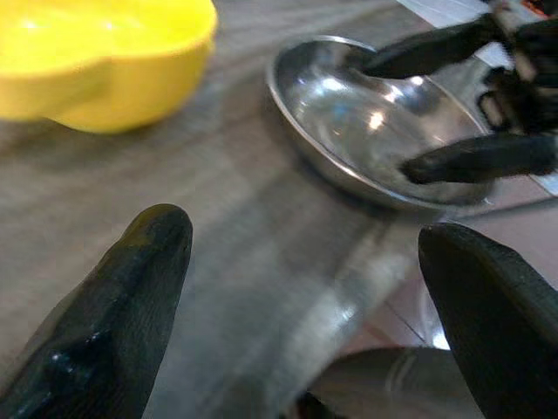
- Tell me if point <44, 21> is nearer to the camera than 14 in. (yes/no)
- Yes.
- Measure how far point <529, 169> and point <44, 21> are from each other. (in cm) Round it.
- 25 cm.
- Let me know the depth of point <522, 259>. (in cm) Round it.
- 7 cm.
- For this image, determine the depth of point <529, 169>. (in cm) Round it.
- 16 cm.
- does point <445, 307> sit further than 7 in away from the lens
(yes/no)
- No.
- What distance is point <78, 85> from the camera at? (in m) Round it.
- 0.11 m.
